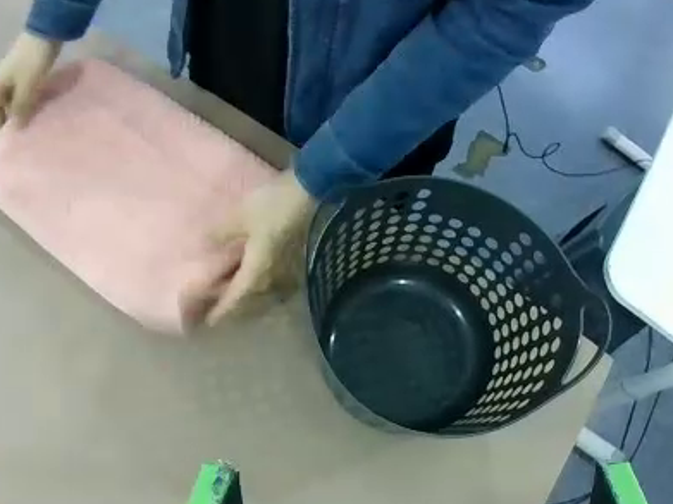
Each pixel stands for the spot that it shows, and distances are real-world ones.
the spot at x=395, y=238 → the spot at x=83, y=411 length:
15.7 in.
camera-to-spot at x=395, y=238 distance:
26.1 in.
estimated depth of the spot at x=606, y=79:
84.2 in.
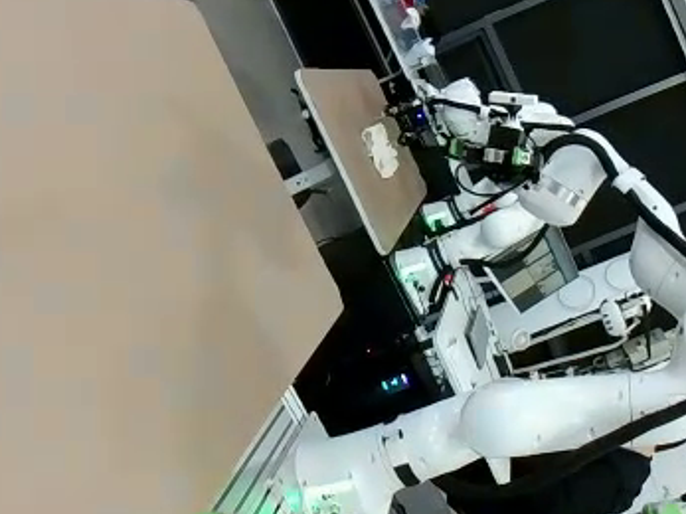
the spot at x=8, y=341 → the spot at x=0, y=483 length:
4.5 in.
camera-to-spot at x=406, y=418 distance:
42.5 in.
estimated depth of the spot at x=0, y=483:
17.7 in.
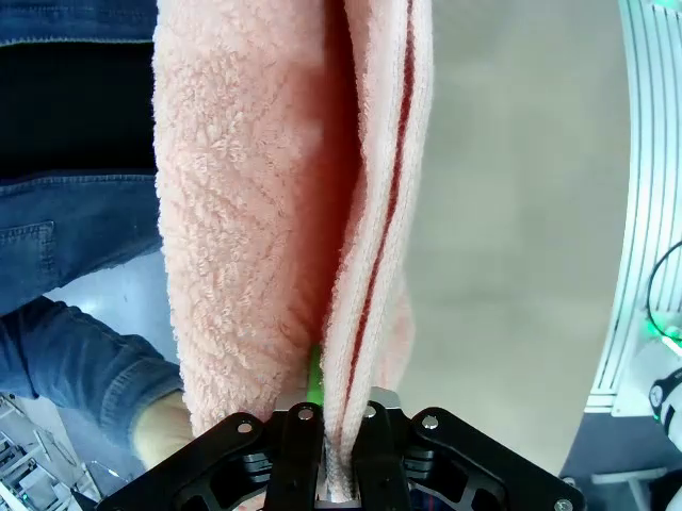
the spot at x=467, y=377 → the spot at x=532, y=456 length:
8.5 in.
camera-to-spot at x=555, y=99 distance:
16.9 in.
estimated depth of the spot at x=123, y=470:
97.0 in.
